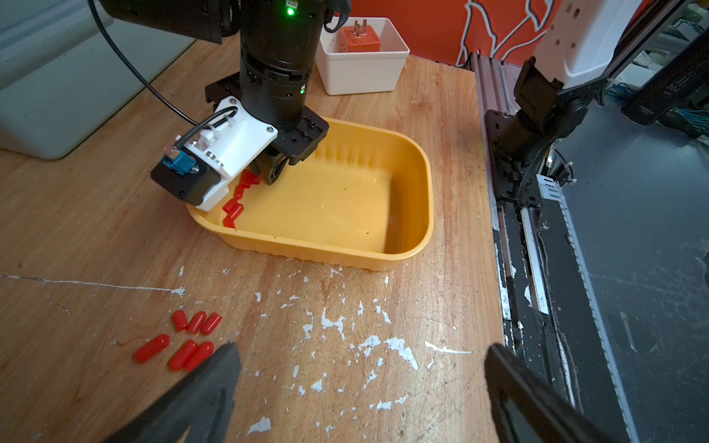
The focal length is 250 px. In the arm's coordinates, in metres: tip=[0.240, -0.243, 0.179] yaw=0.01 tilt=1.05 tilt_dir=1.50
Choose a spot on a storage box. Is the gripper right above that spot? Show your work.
Storage box: pixel (353, 72)
Where the gripper would land: (335, 374)
Gap right in the image ≈ 0.009 m
Gap up in the image ≈ 0.402 m
Image right, in the arm's axes = (cos(yaw), sin(yaw)) = (cos(0.01), sin(0.01)) = (1.000, 0.010)
Image up, in the arm's axes = (-sin(yaw), cos(yaw)) = (-0.010, 1.000)
Move = gap right · image right + gap up · image up = 0.009 · (1.000, 0.010) + 0.402 · (-0.010, 1.000) = (0.005, 0.402) m
Goal = tip + move = (0.240, -0.243) + (0.005, 0.402) = (0.245, 0.159) m
Distance to move = √(0.005² + 0.402²) = 0.402 m
Lined up (within 0.02 m)? 0.402 ≥ 0.02, so no
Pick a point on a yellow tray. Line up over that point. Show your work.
Yellow tray: pixel (345, 209)
Where the gripper would land: (335, 374)
Gap right in the image ≈ 0.006 m
Gap up in the image ≈ 0.172 m
Image right, in the arm's axes = (cos(yaw), sin(yaw)) = (cos(0.01), sin(0.01)) = (1.000, 0.010)
Image up, in the arm's axes = (-sin(yaw), cos(yaw)) = (-0.010, 1.000)
Move = gap right · image right + gap up · image up = 0.006 · (1.000, 0.010) + 0.172 · (-0.010, 1.000) = (0.004, 0.172) m
Goal = tip + move = (0.240, -0.243) + (0.004, 0.172) = (0.244, -0.071) m
Distance to move = √(0.004² + 0.172²) = 0.172 m
Lined up to begin with (within 0.02 m)? 0.172 ≥ 0.02, so no
